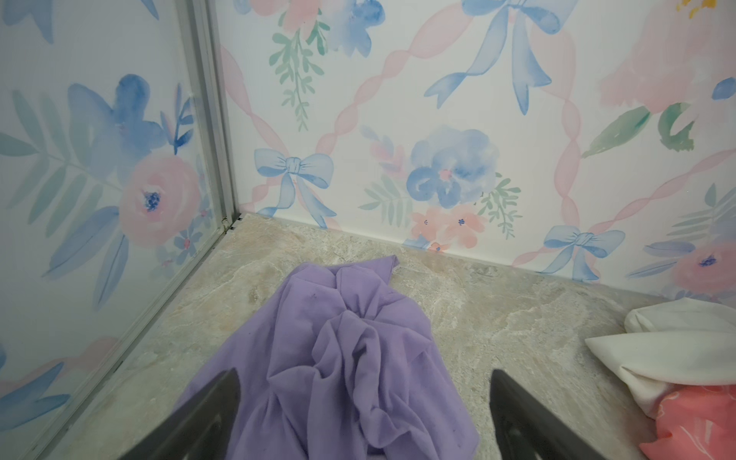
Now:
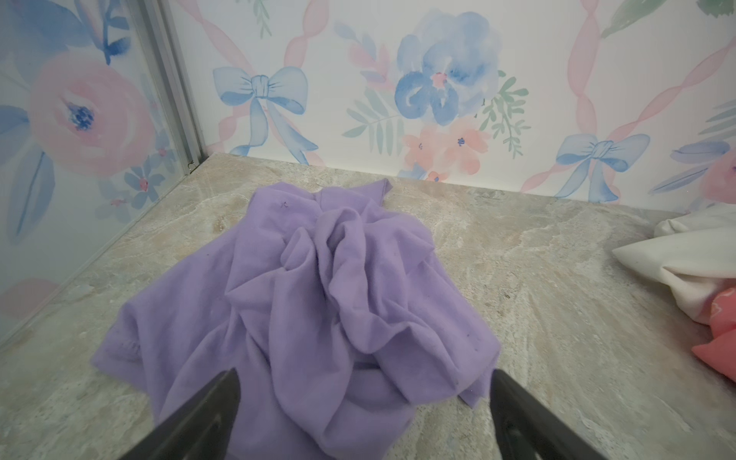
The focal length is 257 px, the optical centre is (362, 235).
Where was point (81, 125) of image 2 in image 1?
[150, 207]
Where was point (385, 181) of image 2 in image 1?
[394, 257]
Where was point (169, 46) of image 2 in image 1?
[223, 133]
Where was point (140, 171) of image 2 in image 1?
[185, 232]
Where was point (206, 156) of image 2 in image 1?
[238, 214]
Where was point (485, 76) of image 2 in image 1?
[484, 176]
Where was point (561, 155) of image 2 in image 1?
[548, 240]
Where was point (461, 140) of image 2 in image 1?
[461, 221]
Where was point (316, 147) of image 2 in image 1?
[335, 214]
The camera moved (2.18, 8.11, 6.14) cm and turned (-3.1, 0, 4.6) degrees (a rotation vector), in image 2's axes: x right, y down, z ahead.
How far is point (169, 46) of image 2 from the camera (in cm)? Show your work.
In image 1: (223, 133)
Lens distortion: small, but non-square pixels can throw off triangulation
Estimated depth ~ 34.7 cm
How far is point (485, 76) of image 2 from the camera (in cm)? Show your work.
In image 1: (484, 176)
Lens distortion: small, but non-square pixels can throw off triangulation
Estimated depth ~ 37.9 cm
